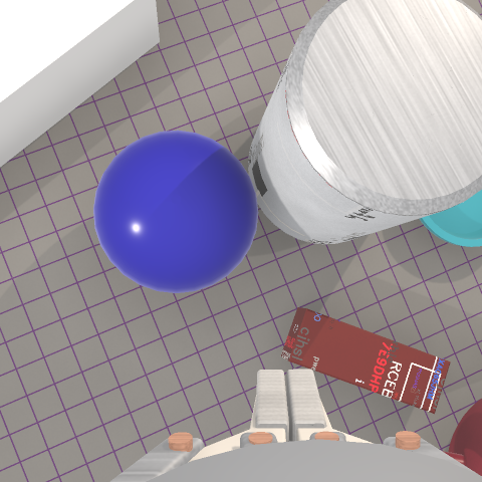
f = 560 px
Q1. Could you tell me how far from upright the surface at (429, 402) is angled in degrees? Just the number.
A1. 90

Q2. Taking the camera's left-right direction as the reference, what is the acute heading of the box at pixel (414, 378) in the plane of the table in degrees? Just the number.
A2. 20

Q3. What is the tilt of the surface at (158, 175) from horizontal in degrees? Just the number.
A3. 22

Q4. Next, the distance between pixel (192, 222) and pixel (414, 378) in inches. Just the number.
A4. 4.9

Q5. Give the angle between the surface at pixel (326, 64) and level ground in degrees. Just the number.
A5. 0

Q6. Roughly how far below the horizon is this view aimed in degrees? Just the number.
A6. 82

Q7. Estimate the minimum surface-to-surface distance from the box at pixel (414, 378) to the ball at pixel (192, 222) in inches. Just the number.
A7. 1.5

